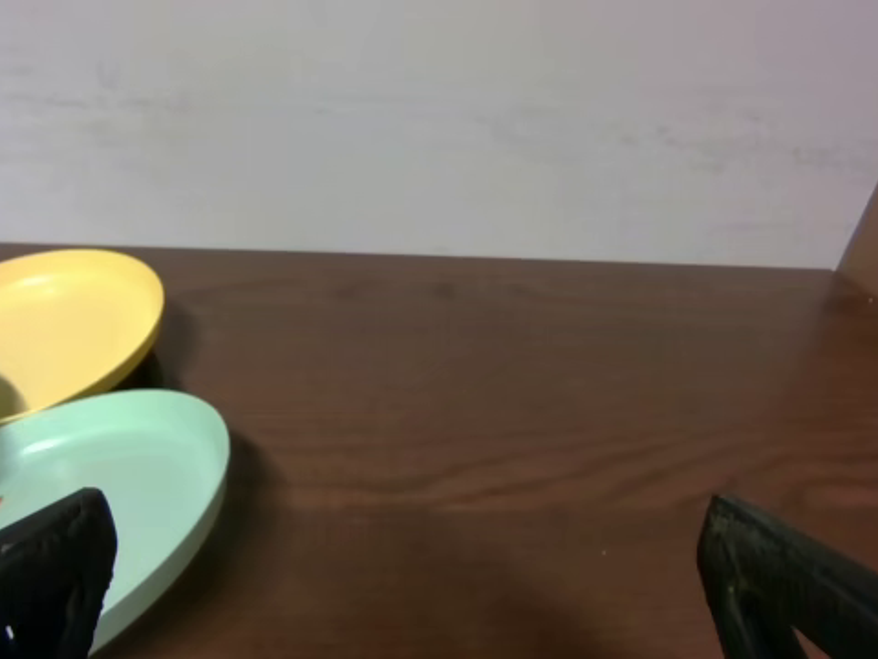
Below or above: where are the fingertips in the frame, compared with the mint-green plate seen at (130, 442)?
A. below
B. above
A. below
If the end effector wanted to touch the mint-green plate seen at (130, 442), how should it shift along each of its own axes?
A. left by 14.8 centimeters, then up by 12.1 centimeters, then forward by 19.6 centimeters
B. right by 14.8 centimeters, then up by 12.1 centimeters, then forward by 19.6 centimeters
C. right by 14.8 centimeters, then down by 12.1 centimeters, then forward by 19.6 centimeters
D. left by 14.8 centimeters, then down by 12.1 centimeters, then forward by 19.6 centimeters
D. left by 14.8 centimeters, then down by 12.1 centimeters, then forward by 19.6 centimeters
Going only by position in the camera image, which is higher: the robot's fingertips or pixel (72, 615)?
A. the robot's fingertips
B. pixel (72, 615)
A. the robot's fingertips
